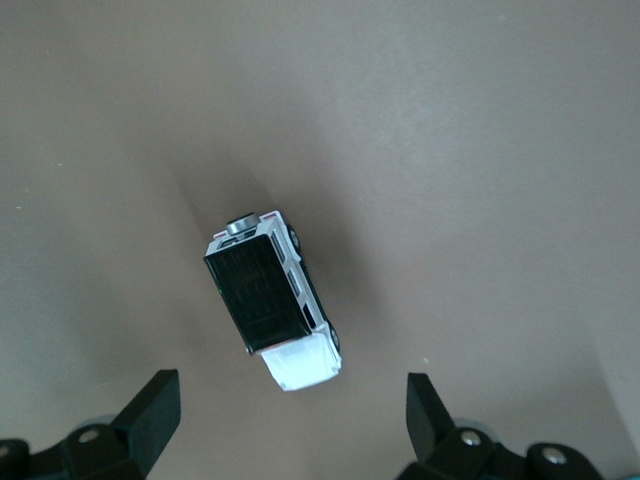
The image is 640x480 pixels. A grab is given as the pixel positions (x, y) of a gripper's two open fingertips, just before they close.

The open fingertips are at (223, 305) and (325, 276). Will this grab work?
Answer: Yes

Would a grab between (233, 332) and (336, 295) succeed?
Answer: Yes

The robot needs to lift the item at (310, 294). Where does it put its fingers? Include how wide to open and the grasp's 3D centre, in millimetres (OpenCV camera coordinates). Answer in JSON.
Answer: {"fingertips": [[226, 324], [330, 275]], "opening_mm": 79, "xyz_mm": [-30, 39, 257]}

